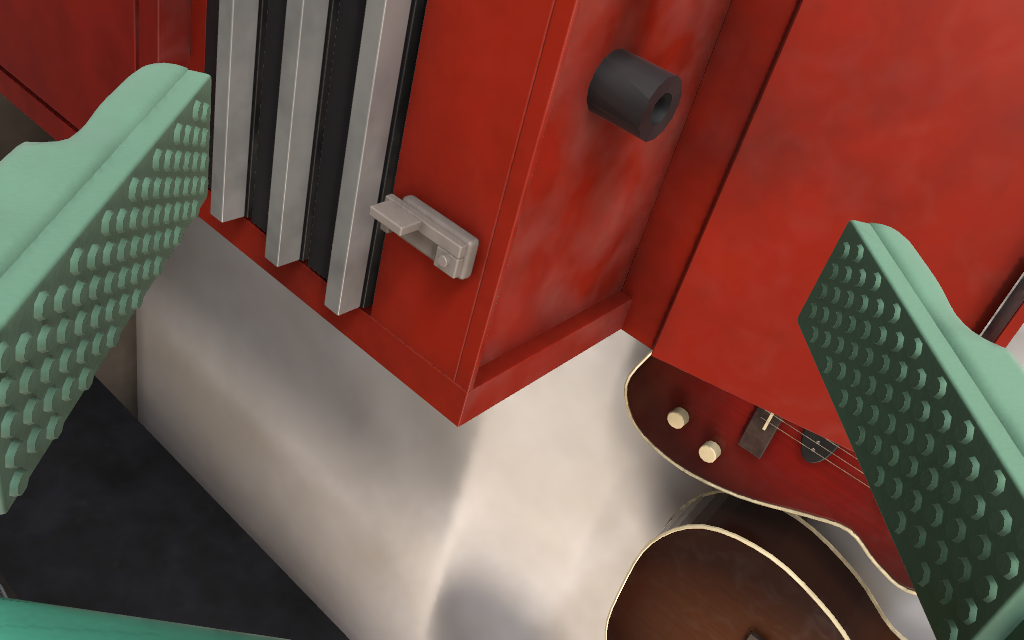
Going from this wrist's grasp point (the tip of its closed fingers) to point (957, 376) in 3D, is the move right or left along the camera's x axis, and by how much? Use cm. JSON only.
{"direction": "right", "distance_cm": 5.5}

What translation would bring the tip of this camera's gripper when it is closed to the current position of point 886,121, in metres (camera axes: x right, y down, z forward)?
(0.184, -0.080, 0.287)

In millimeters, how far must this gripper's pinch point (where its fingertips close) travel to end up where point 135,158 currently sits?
62

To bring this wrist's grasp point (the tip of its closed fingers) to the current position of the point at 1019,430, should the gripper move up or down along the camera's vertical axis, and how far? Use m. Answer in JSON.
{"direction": "down", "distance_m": 0.032}

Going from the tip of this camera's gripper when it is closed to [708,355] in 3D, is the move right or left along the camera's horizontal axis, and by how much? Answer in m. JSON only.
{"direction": "right", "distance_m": 0.118}

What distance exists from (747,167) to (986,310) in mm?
144

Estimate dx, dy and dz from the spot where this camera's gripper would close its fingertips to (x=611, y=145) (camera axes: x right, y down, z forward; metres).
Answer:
(0.047, -0.070, 0.293)

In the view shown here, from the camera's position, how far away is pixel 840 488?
822mm

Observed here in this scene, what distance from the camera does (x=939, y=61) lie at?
0.410 metres

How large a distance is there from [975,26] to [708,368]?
23.5cm

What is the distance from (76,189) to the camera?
9.8cm

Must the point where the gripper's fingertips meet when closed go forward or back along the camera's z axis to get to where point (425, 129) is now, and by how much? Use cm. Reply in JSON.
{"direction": "forward", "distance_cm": 25.7}

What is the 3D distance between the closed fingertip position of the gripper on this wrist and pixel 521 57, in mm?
227

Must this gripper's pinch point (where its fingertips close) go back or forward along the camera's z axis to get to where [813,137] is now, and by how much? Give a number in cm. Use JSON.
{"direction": "forward", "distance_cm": 30.5}

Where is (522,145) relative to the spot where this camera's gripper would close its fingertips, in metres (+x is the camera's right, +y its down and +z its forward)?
(0.001, -0.055, 0.223)

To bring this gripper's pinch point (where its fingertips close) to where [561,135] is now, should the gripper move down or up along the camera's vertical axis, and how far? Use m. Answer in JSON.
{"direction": "up", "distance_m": 0.065}

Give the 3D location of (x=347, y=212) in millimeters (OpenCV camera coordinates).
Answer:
(-81, -53, 429)

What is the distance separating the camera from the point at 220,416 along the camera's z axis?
189.8 centimetres

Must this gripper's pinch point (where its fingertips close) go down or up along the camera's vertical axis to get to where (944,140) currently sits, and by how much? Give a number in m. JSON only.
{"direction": "up", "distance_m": 0.069}
